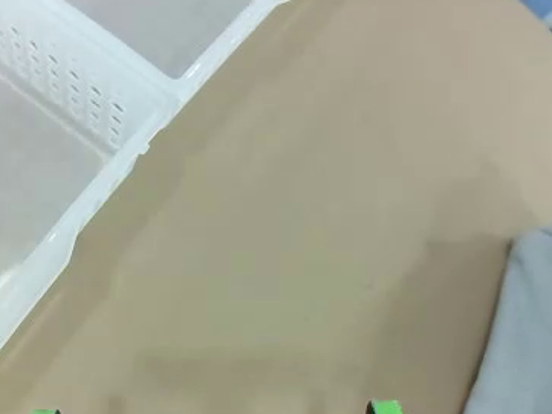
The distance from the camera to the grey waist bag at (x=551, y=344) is 27 centimetres.
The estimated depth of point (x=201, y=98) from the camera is 29 centimetres.
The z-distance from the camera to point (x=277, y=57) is 30 centimetres.
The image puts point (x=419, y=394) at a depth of 28 centimetres.
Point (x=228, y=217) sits 27 centimetres from the camera.
